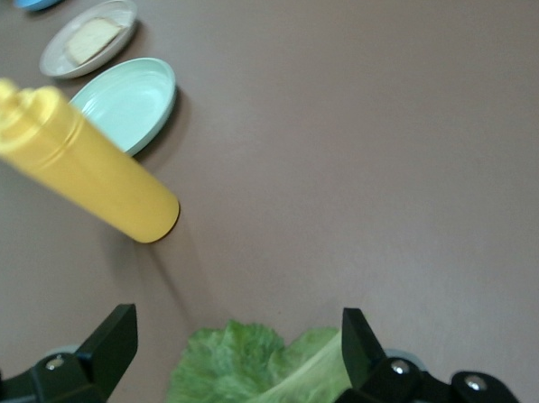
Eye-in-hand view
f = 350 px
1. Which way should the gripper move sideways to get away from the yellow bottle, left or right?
right
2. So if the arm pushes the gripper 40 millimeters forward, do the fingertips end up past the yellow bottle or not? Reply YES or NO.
NO
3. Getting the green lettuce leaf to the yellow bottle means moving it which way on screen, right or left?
left
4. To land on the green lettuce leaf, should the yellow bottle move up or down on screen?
down
